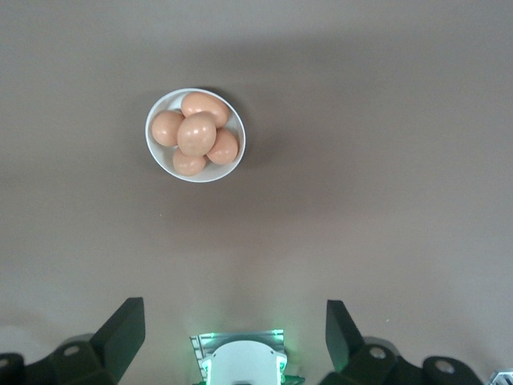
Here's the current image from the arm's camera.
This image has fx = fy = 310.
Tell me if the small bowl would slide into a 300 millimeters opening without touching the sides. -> yes
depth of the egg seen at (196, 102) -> 351 millimeters
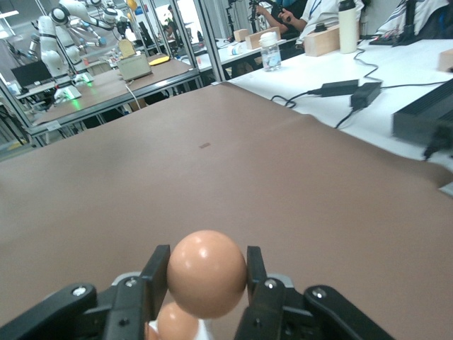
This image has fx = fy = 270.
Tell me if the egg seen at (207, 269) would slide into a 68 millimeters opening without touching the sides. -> yes
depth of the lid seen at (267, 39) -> 1194 millimeters
